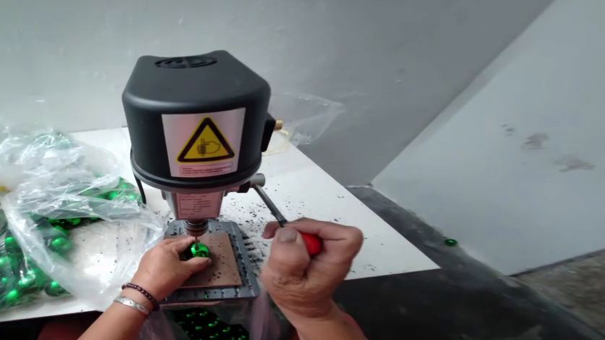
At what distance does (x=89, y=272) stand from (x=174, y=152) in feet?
1.17

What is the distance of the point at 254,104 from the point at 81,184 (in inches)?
11.98

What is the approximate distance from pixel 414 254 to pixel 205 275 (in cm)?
36.1

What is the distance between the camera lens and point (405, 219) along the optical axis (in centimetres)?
165.3

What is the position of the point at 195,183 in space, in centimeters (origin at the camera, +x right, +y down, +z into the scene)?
(-5.6, 0.8, 12.6)

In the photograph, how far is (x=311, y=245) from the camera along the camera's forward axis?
0.19 metres

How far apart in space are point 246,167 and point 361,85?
3.506 feet

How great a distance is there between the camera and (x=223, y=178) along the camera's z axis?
135 mm

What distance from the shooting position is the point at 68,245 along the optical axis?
0.25m

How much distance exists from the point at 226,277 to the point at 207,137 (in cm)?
29.1

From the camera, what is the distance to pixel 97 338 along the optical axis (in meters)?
0.12

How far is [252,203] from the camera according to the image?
1.638ft

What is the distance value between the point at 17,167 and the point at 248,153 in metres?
0.40

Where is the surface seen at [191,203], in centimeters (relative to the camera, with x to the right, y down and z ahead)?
(-8.2, 3.3, 17.5)

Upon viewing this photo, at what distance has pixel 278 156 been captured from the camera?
2.294 ft

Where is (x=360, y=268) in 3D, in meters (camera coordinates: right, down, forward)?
(0.092, 0.208, 0.429)

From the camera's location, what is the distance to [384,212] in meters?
1.68

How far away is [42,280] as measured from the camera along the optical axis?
16.9 cm
